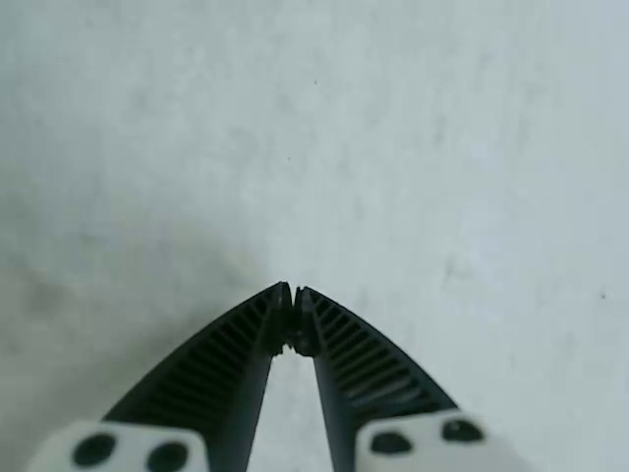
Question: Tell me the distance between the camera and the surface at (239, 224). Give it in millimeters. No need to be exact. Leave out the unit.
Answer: 146

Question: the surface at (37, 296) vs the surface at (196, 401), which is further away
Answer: surface at (37, 296)

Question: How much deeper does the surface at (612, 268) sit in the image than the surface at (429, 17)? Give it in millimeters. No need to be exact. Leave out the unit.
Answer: 30

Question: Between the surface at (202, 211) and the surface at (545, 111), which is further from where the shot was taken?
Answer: surface at (545, 111)

